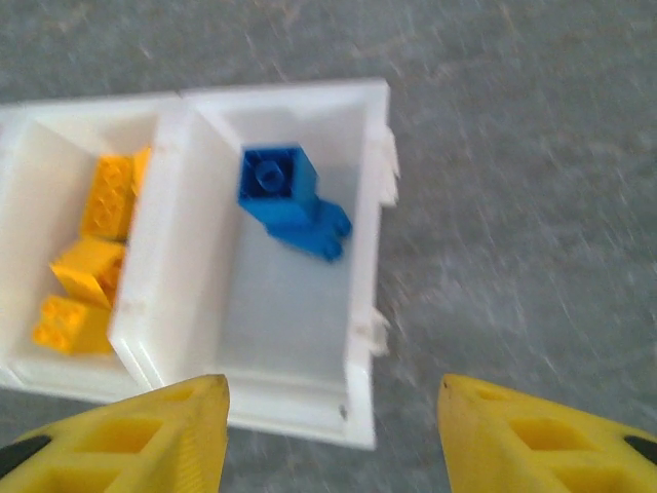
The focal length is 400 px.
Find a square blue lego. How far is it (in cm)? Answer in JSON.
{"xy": [277, 194], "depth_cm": 20.8}
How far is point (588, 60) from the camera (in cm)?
26.3
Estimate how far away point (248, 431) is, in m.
0.250
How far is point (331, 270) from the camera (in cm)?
26.3
